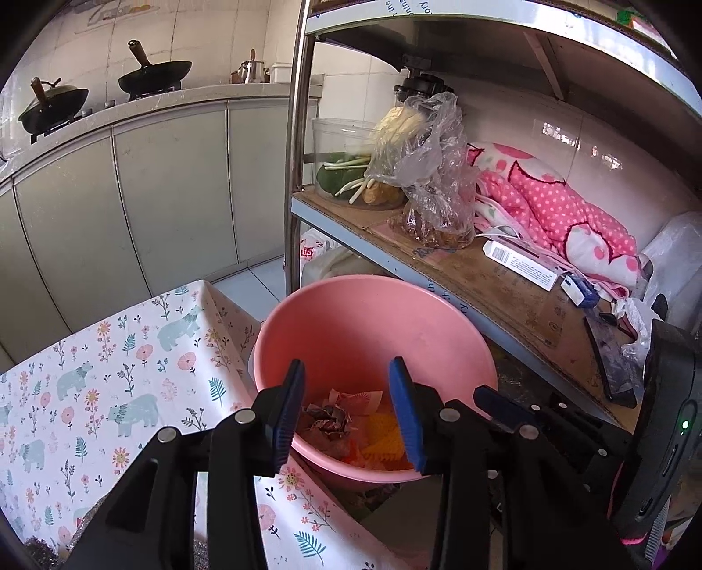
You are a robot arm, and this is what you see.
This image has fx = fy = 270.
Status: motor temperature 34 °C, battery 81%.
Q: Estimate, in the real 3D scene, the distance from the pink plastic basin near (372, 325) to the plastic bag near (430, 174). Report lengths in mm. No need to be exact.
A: 207 millimeters
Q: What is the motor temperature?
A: The motor temperature is 34 °C.
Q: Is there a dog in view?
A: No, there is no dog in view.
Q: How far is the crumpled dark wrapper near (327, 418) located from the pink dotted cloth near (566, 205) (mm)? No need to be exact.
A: 574 millimeters
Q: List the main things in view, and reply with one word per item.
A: Tablecloth, basin, shelf, pans, bags, cabinets, gripper
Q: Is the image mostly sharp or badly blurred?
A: The image is mostly sharp.
